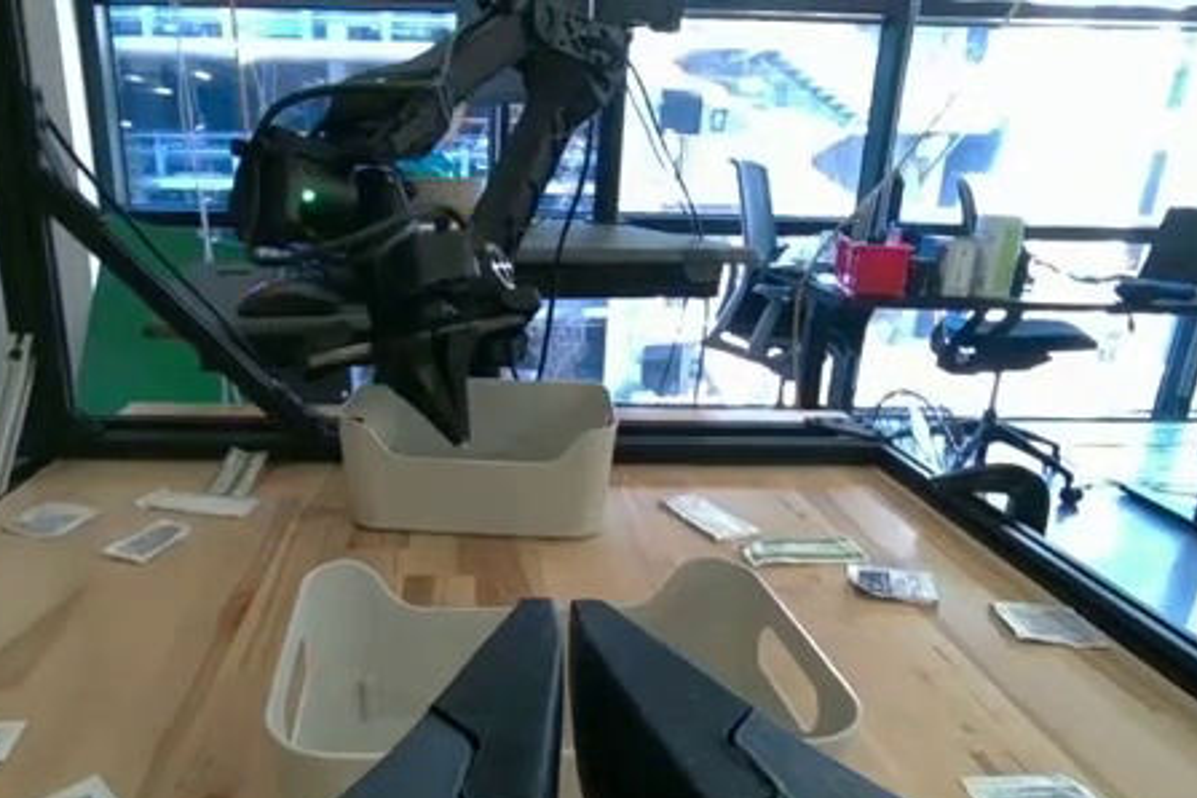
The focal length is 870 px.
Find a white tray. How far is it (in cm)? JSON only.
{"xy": [518, 483], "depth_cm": 59.2}
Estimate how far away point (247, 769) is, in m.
0.37
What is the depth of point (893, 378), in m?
3.48
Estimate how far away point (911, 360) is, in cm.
345.4
